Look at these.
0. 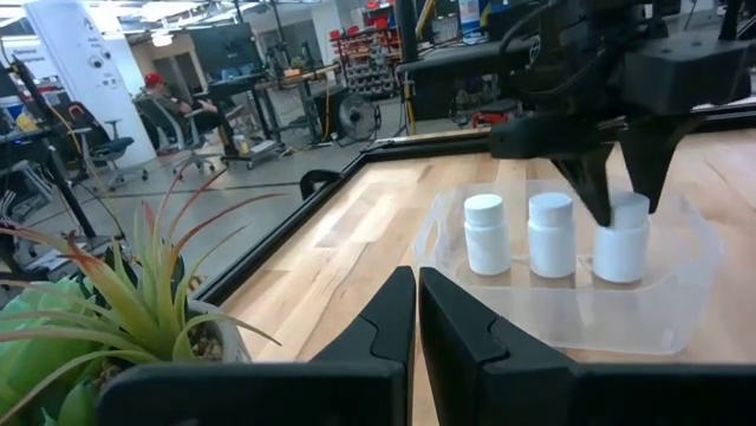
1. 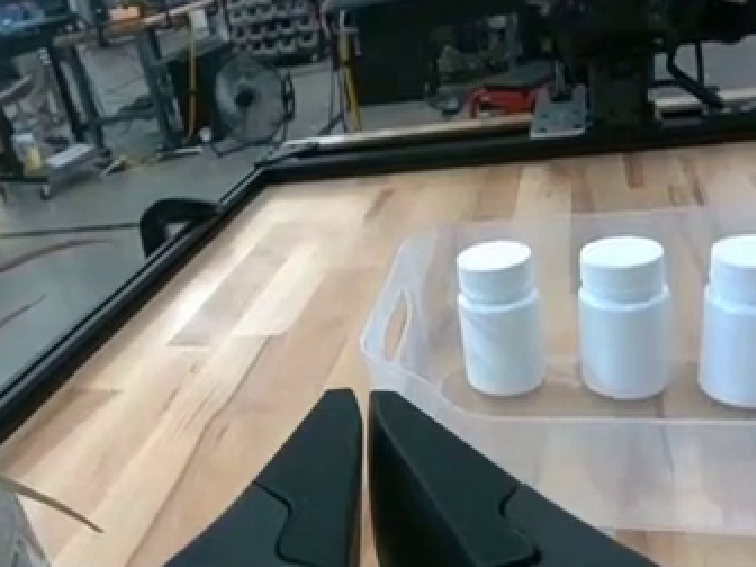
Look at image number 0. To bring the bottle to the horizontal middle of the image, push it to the left.
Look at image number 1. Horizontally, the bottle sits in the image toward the right.
